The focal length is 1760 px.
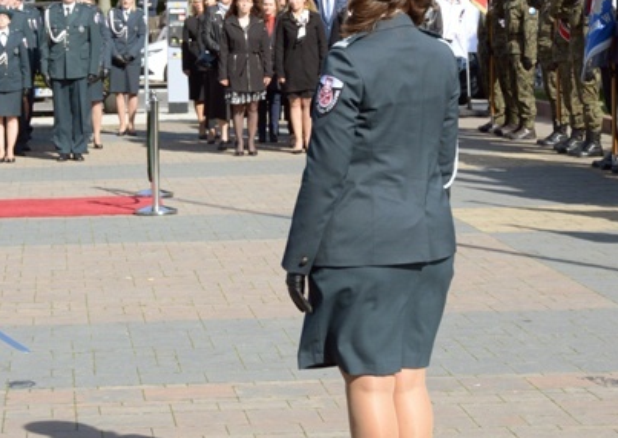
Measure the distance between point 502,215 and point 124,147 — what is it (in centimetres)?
827

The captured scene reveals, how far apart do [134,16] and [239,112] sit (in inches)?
131

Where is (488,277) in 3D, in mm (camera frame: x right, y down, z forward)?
(1113, 366, 10948)

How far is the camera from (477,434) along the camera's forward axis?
692cm

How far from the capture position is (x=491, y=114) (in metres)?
22.6

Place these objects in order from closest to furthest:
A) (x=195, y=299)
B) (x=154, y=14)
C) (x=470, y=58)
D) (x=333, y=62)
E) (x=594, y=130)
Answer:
(x=333, y=62) → (x=195, y=299) → (x=594, y=130) → (x=470, y=58) → (x=154, y=14)

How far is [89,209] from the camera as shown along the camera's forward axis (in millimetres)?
14960

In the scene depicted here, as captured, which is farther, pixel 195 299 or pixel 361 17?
pixel 195 299

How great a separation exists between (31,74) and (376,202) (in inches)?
608

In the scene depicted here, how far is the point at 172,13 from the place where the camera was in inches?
1124

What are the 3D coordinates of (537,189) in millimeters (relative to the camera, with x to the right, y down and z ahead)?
(2051, -269, 15844)

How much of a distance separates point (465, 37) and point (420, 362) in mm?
18657

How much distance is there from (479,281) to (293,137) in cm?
1020

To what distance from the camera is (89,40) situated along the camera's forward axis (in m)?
20.1

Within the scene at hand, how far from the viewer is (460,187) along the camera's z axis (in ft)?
52.8

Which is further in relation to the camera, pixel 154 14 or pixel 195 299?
pixel 154 14

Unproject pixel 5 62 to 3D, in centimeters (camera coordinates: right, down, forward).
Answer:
(-334, -173, 1927)

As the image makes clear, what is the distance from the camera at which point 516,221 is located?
13658 millimetres

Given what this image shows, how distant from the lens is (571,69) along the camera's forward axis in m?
18.7

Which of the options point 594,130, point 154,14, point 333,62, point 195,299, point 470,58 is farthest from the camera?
point 154,14

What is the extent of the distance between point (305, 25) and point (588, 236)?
7701mm

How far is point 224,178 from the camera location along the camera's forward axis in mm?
17375

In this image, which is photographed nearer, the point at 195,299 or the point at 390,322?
the point at 390,322
